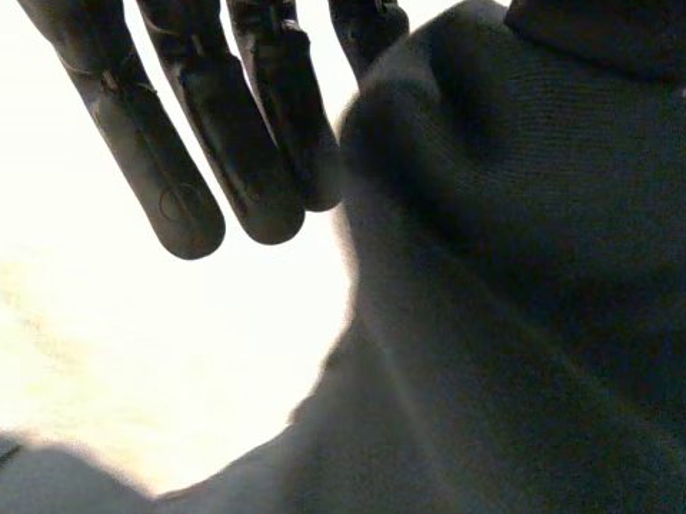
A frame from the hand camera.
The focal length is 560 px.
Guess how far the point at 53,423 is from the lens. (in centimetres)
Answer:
About 57.2 cm.
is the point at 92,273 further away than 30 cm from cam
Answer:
Yes.
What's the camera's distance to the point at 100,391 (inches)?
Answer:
About 23.7 in.
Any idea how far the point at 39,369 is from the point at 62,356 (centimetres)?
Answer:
About 2.4 cm.
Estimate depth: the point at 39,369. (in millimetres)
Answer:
About 579 mm.
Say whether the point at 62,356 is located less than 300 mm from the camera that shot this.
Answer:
No.
